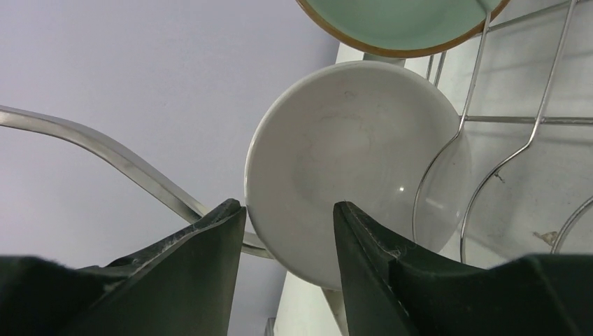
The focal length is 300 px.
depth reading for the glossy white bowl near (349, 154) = 161 millimeters
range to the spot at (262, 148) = 139 millimeters
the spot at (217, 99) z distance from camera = 569 millimeters
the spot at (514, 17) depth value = 182 millimeters
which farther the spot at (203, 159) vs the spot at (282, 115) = the spot at (203, 159)
